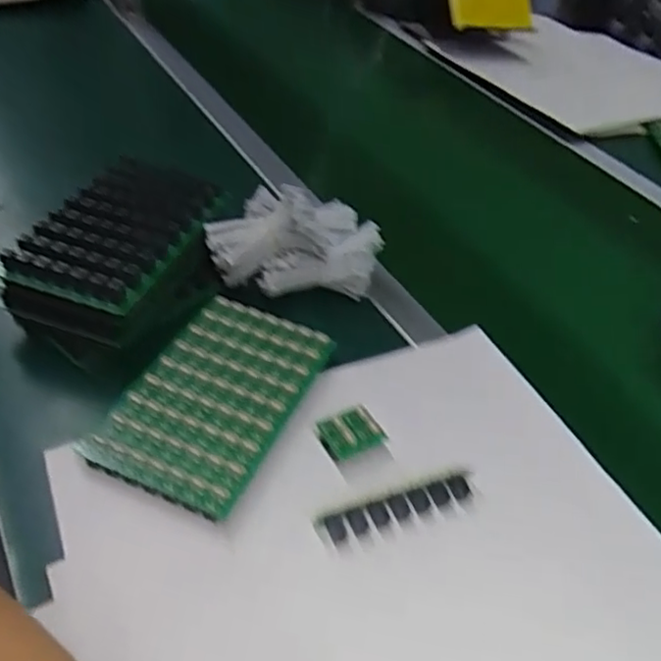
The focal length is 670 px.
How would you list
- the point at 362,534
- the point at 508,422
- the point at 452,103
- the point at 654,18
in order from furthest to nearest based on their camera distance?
the point at 654,18 > the point at 452,103 > the point at 508,422 > the point at 362,534

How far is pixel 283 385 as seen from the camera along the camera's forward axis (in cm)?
52.0

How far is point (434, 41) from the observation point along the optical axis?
3.855ft

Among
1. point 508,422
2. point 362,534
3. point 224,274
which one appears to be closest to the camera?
point 362,534

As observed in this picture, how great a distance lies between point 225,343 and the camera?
0.553 meters

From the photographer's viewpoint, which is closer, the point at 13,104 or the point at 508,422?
the point at 508,422

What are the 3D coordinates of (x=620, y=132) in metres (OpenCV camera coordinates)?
(0.431, -0.294, 0.999)

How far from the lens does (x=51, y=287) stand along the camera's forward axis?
0.517m

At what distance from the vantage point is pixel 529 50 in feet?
3.788

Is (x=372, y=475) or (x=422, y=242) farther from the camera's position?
(x=422, y=242)

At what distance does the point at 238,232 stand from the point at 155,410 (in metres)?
0.175

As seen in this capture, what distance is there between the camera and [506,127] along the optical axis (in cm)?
107.7

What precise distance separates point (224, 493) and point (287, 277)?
0.724 ft

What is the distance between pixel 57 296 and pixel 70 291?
1.5 cm

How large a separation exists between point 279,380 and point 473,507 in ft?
0.568

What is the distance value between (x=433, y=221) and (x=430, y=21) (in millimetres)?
364

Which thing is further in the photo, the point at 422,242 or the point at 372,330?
the point at 422,242

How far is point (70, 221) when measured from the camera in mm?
551

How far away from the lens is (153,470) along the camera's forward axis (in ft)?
1.496

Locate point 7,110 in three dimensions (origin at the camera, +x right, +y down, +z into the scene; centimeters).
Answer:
(-70.1, -47.7, 145.7)

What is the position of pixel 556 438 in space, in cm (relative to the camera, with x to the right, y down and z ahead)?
(17.6, 8.5, 52.4)

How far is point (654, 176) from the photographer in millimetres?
943

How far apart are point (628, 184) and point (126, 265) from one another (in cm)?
70.9
